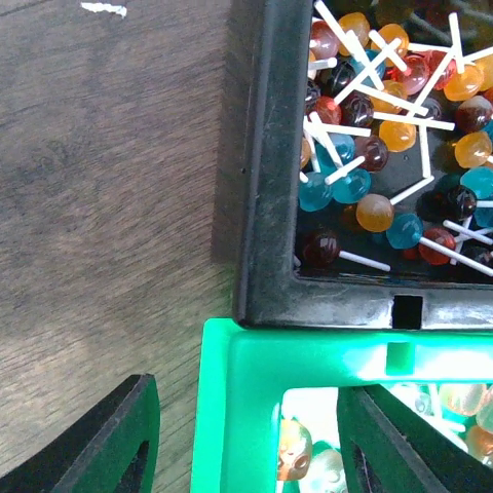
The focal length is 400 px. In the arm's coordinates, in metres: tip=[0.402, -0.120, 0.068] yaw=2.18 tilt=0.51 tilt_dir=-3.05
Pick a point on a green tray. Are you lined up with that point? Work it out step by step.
Green tray: pixel (250, 367)
Where the gripper would land: (249, 396)
Error right in the picture ≈ -0.004 m
Error up in the picture ≈ 0.011 m
Picture right, in the arm's axes = (cos(yaw), sin(yaw)) = (cos(2.18), sin(2.18)) = (-0.572, 0.820)
Picture up, in the arm's axes = (-sin(yaw), cos(yaw)) = (-0.820, -0.572)
Move = error right · picture right + error up · picture up = -0.004 · (-0.572, 0.820) + 0.011 · (-0.820, -0.572) = (-0.007, -0.010) m
New position = tip + move = (0.402, -0.120) + (-0.007, -0.010) = (0.395, -0.130) m
Distance to move = √((-0.007)² + (-0.010)²) = 0.012 m
Lined up (within 0.02 m)? 0.012 < 0.02, so yes
